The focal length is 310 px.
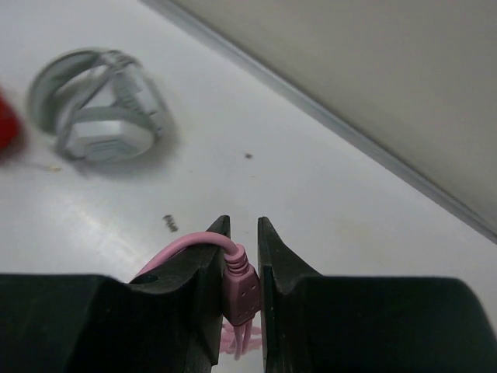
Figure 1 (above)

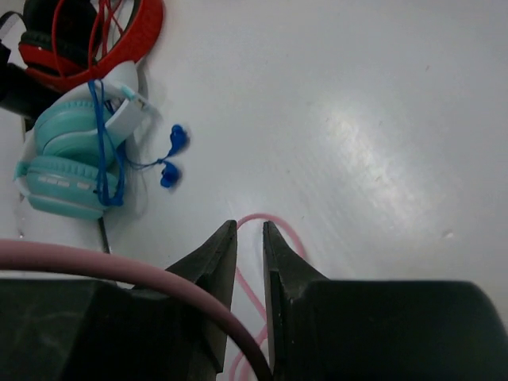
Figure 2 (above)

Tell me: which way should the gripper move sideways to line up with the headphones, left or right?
Left
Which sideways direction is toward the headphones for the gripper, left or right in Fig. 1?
Left
